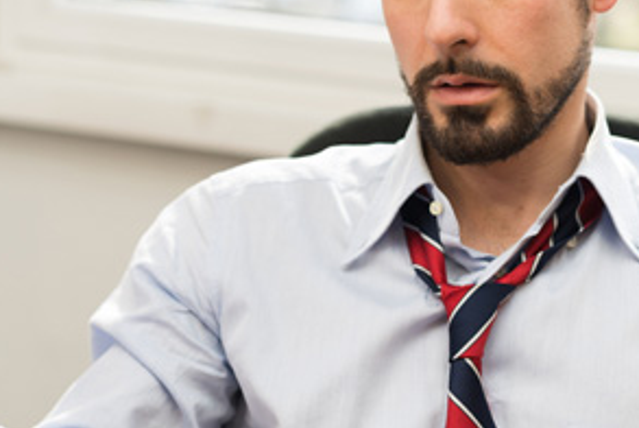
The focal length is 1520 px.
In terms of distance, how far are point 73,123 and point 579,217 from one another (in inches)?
41.6

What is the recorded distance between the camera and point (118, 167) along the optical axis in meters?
2.16

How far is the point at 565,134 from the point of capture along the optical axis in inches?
51.1

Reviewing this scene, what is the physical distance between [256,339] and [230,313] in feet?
0.11

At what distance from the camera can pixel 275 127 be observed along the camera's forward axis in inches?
78.3

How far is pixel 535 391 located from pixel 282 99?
92cm

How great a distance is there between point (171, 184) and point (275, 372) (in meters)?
0.91

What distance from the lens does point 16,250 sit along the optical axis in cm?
226

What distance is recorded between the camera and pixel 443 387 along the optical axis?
1234mm

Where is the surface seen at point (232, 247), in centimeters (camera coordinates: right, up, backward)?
(-7, -3, -128)

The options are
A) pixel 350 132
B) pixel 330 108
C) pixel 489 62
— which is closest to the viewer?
pixel 489 62

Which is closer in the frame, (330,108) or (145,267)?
(145,267)

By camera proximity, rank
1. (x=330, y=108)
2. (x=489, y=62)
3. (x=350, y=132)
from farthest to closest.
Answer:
(x=330, y=108)
(x=350, y=132)
(x=489, y=62)

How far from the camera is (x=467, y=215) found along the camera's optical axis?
4.28 feet

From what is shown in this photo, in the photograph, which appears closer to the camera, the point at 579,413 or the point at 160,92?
the point at 579,413

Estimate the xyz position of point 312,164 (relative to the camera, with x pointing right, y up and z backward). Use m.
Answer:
(-0.01, 0.04, -1.34)

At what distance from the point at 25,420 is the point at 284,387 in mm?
1156

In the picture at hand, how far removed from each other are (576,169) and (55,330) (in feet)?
3.81

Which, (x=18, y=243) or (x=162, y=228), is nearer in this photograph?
(x=162, y=228)

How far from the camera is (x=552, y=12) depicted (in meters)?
1.21

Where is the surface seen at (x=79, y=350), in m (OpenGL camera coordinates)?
(-0.35, -0.20, -2.23)

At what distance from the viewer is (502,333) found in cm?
123

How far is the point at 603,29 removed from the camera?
6.45ft
